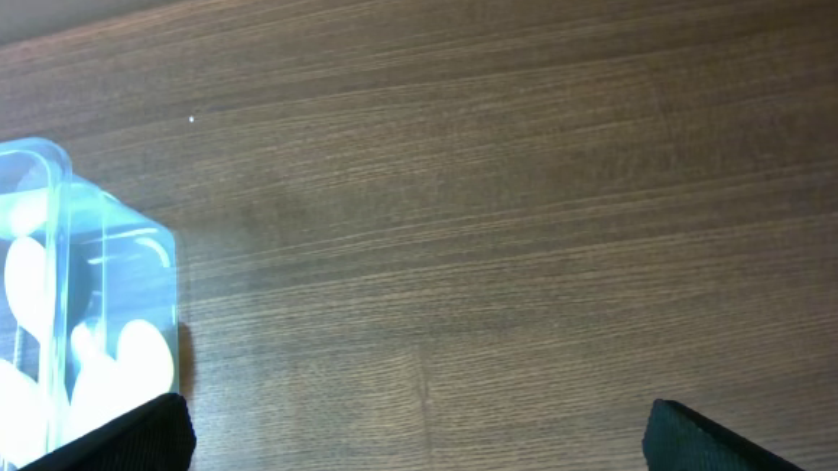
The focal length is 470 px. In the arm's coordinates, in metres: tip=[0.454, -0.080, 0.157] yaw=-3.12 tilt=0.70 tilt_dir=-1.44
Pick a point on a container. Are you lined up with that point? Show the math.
Container: pixel (67, 257)
Spot straight below the gripper: (447, 392)
Gap right in the picture ≈ -0.233 m
Gap up in the picture ≈ 0.077 m
Picture right, in the arm's axes = (cos(yaw), sin(yaw)) = (cos(-3.12), sin(-3.12)) = (-1.000, -0.022)
Picture up, in the arm's axes = (-sin(yaw), cos(yaw)) = (0.022, -1.000)
Move = gap right × picture right + gap up × picture up = -0.233 × (-1.000, -0.022) + 0.077 × (0.022, -1.000) = (0.235, -0.072) m
Goal = tip + move = (0.454, -0.080) + (0.235, -0.072) = (0.689, -0.152) m
Length of the move = √(0.235² + (-0.072)²) = 0.246 m
Lined up (within 0.02 m)? 0.246 ≥ 0.02, so no
